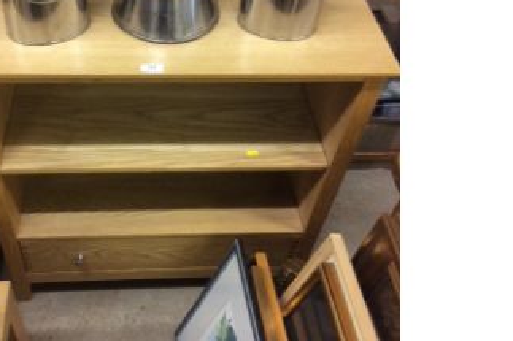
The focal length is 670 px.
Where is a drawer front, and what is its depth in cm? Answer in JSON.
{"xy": [138, 257], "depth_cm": 175.5}
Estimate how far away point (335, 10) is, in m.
1.40
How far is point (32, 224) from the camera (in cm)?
166.4
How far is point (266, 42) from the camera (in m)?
1.32
